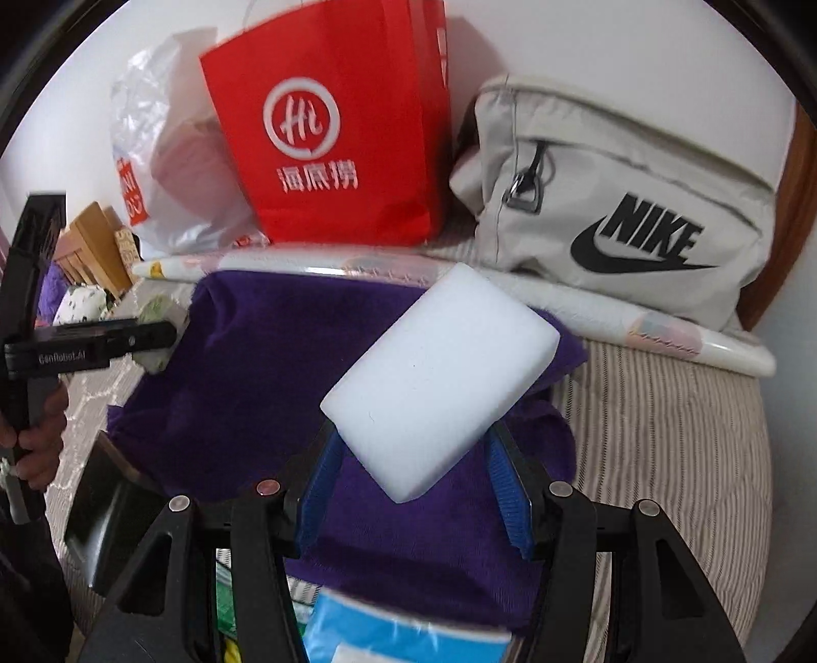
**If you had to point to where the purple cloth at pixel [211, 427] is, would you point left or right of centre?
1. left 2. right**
1. left

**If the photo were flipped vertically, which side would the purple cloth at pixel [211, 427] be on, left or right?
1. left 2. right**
1. left

